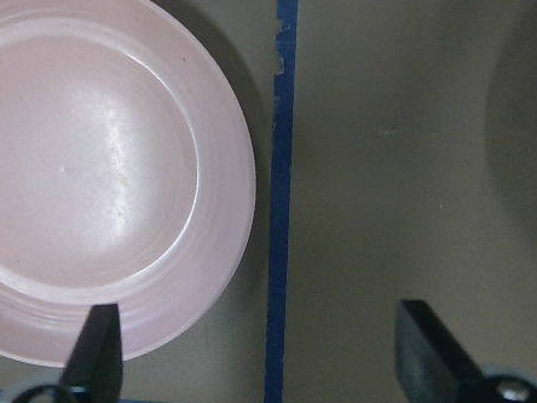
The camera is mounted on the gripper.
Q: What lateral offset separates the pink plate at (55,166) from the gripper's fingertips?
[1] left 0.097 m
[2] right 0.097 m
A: 1
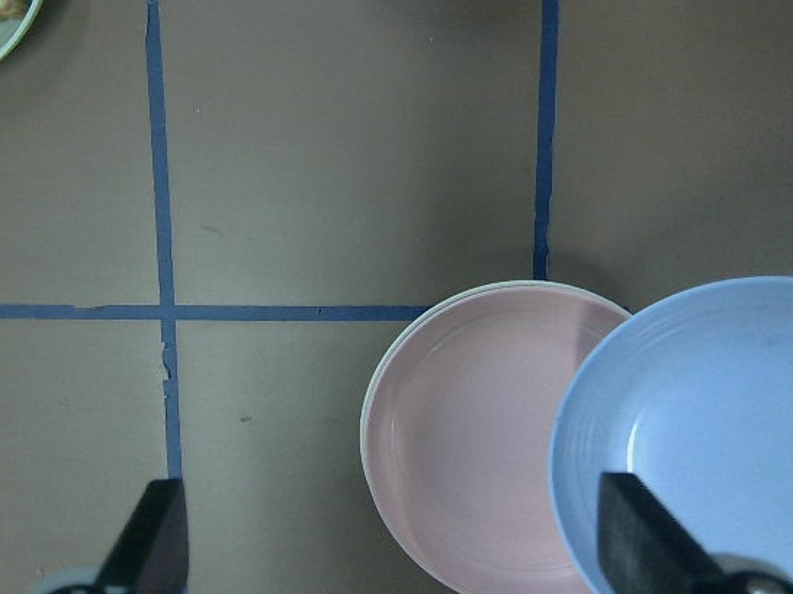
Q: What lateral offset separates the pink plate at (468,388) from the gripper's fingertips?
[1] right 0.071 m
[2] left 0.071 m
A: 1
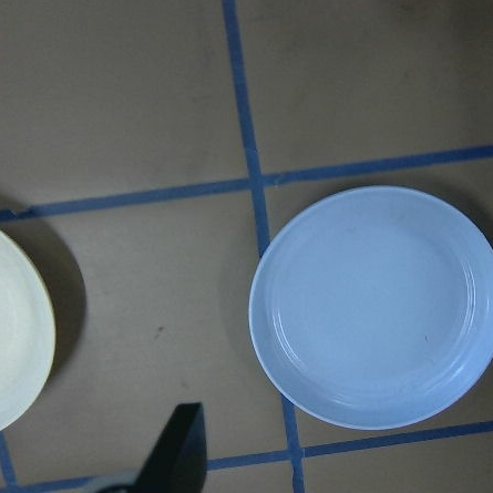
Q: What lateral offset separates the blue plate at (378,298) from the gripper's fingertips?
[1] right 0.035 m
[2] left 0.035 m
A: 1
